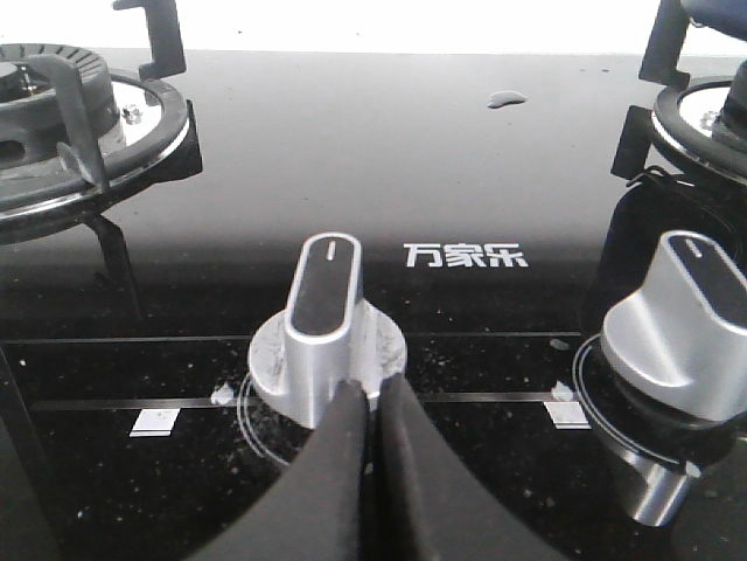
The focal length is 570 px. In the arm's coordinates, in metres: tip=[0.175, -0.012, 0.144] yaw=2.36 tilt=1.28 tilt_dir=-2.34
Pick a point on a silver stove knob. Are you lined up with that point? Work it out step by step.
Silver stove knob: pixel (325, 321)
Spot straight below the gripper: (370, 531)
Offset right in the picture ≈ -0.011 m
Offset up in the picture ≈ 0.023 m
Picture right, in the arm's axes = (cos(yaw), sin(yaw)) = (cos(2.36), sin(2.36)) = (-0.710, 0.704)
Picture up, in the arm's axes = (-sin(yaw), cos(yaw)) = (-0.704, -0.710)
Move = offset right × picture right + offset up × picture up = -0.011 × (-0.710, 0.704) + 0.023 × (-0.704, -0.710) = (-0.008, -0.024) m
Goal = tip + move = (0.175, -0.012) + (-0.008, -0.024) = (0.167, -0.036) m
Distance to move = √((-0.008)² + (-0.024)²) = 0.025 m
Lined up (within 0.02 m)? 0.025 ≥ 0.02, so no
